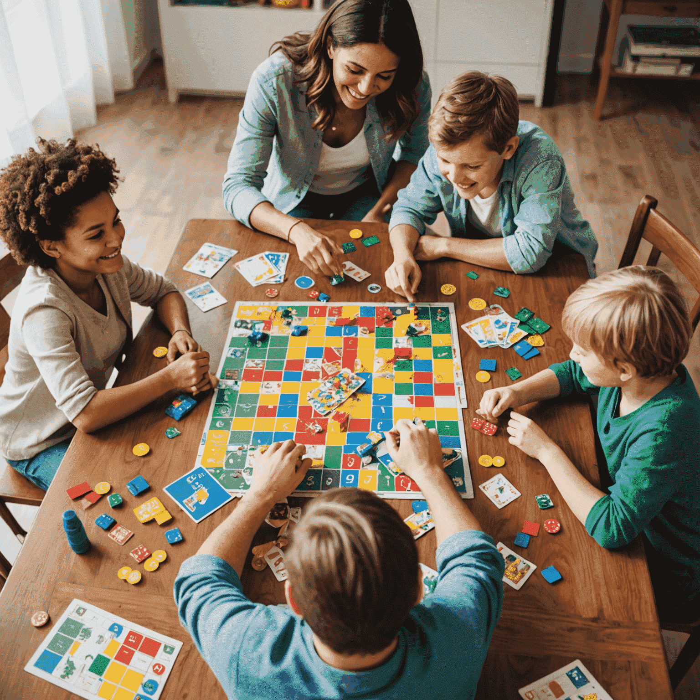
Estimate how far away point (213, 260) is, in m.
1.763
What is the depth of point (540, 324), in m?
1.543
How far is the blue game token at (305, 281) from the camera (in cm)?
169.1
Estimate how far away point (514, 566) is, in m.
1.096
